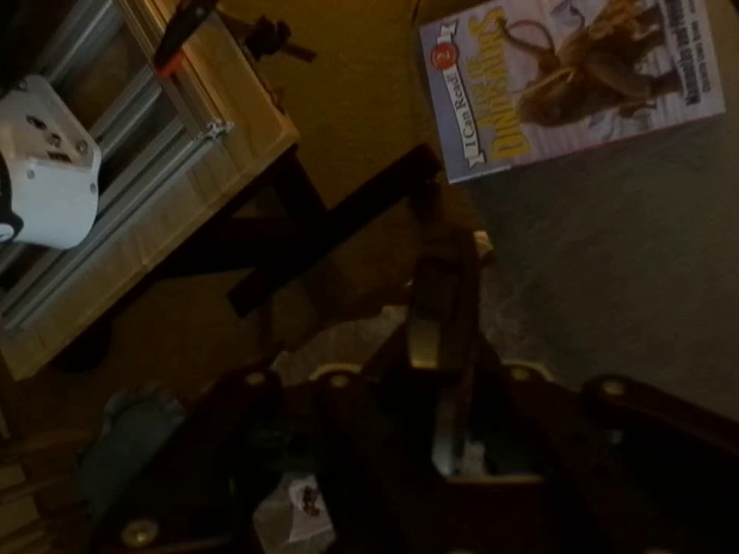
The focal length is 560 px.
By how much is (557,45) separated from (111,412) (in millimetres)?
1070

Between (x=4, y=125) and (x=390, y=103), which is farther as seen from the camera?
(x=390, y=103)

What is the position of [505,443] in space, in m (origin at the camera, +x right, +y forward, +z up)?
(0.027, 0.116, -0.034)

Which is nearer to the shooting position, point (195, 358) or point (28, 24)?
point (28, 24)

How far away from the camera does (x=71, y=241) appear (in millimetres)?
698

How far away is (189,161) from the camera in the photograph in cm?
65.8

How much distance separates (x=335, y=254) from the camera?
1412mm

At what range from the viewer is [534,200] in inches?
21.52

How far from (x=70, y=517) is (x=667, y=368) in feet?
4.162

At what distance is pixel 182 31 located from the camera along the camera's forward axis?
590 millimetres

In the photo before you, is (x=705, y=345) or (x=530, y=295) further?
(x=530, y=295)

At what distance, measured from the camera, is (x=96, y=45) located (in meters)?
0.673

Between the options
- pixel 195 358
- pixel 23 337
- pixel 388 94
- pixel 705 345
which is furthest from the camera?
pixel 195 358

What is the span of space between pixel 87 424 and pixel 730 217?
4.069 ft

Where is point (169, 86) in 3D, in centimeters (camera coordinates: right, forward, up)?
(-22.5, 62.3, 21.5)

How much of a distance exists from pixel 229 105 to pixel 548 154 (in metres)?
0.349

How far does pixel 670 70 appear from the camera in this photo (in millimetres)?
483

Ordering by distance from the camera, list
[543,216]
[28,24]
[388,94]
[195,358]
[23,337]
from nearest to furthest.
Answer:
1. [543,216]
2. [28,24]
3. [23,337]
4. [388,94]
5. [195,358]

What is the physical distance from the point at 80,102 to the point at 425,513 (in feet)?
2.544

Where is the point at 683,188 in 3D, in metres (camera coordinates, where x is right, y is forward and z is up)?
(0.259, 0.488, 0.073)

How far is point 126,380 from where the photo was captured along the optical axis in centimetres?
175.3

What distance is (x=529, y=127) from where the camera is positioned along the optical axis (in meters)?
0.534

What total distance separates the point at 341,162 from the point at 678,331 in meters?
0.980
